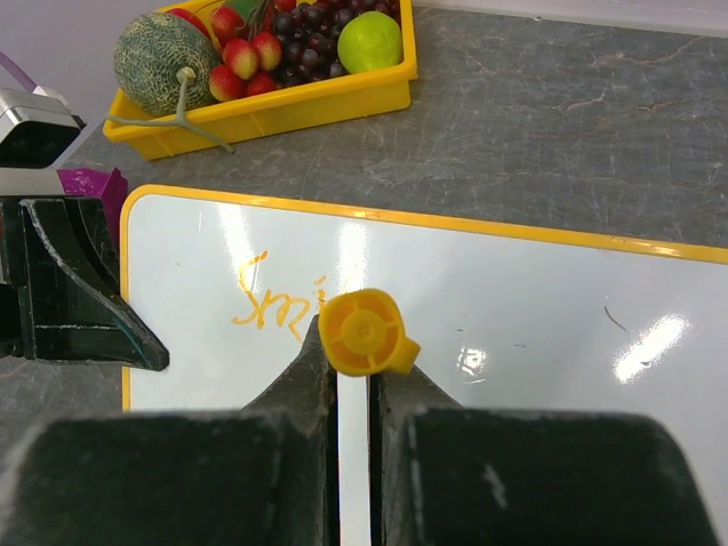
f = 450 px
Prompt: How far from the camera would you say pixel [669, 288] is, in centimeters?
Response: About 16.8cm from the camera.

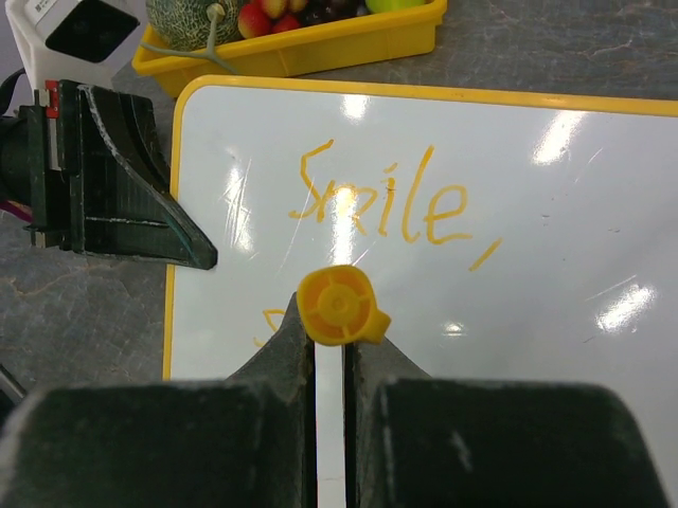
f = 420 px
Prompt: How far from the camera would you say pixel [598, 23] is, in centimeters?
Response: About 43.7cm from the camera.

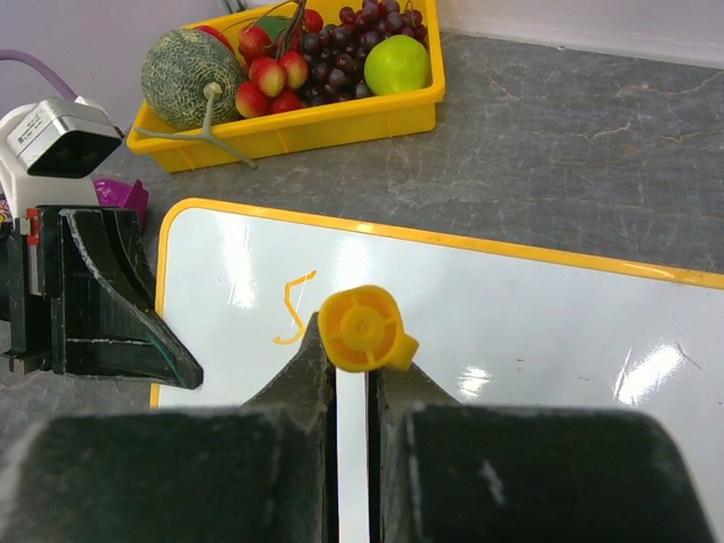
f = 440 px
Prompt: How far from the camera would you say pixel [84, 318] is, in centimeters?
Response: About 26.1cm from the camera.

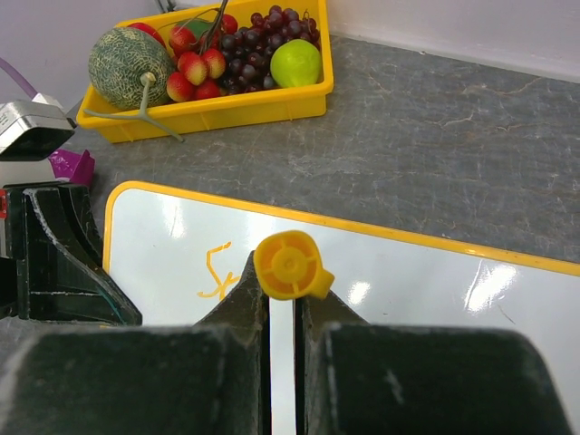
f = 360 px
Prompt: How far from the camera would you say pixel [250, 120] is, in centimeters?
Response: About 51.3cm from the camera.

